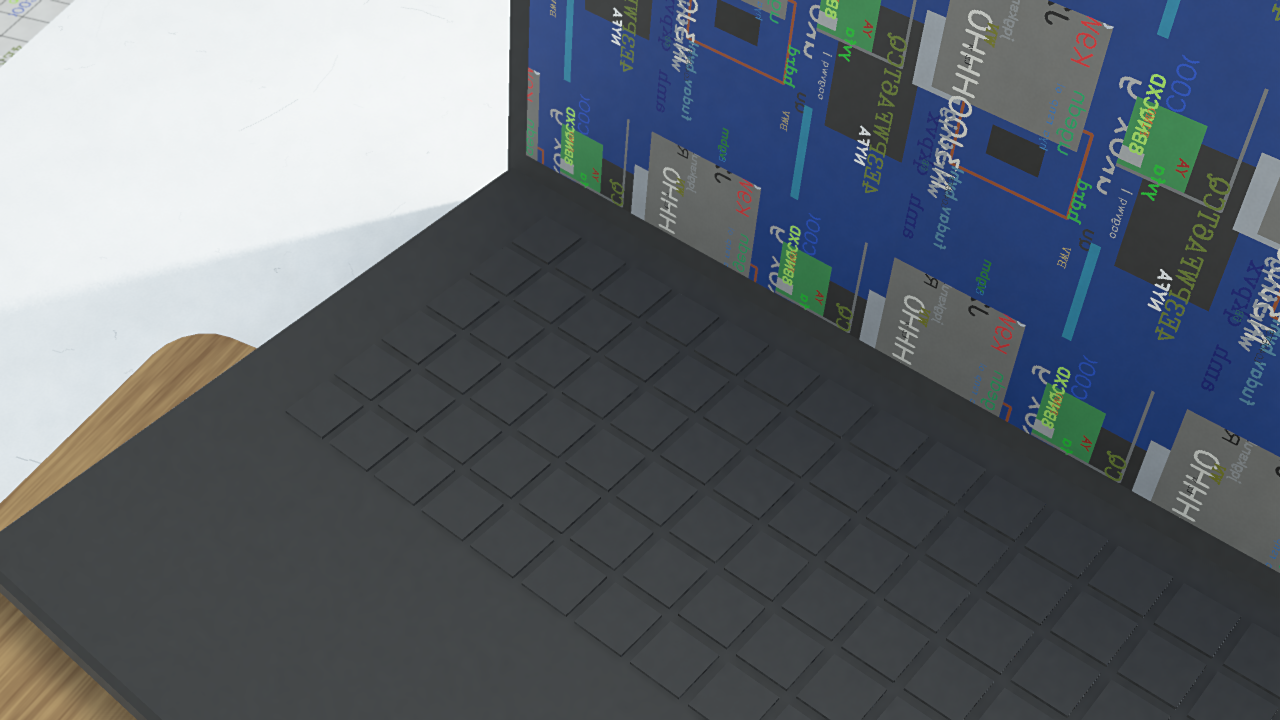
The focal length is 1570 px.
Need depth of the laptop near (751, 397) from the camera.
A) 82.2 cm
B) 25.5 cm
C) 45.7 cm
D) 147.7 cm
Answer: C)
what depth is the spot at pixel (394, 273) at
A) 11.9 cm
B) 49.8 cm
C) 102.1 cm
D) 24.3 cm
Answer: B)
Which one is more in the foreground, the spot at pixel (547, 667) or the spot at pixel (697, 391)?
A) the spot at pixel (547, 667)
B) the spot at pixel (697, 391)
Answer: A)
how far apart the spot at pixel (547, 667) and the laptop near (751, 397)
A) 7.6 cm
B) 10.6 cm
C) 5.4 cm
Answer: B)
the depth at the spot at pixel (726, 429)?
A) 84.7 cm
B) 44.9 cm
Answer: B)
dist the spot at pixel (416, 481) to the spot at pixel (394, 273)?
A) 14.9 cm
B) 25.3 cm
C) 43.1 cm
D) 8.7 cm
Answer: D)
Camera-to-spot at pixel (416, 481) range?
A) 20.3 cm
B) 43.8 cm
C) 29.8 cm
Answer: B)
